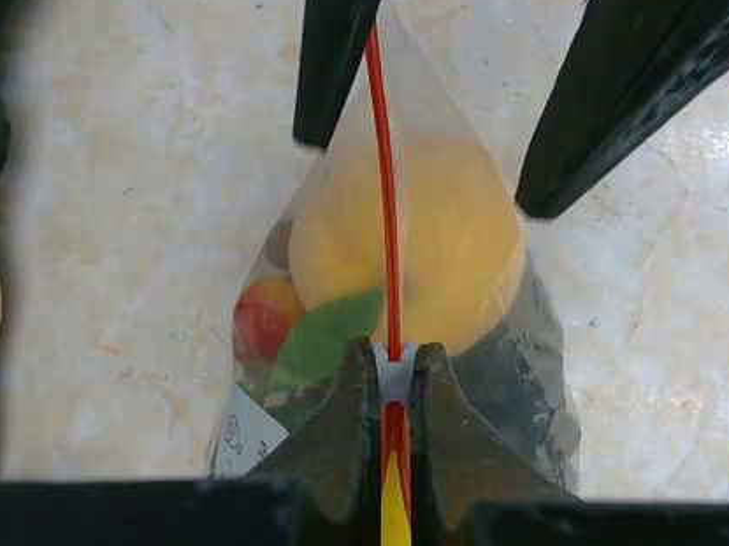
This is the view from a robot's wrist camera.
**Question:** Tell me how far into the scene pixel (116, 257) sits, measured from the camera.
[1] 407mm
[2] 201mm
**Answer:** [1] 407mm

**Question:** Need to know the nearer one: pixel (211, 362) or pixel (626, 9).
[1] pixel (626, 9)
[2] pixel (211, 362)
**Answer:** [1] pixel (626, 9)

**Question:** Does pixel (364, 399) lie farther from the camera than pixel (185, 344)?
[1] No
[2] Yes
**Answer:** [1] No

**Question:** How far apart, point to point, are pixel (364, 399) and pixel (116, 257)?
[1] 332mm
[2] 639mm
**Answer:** [1] 332mm

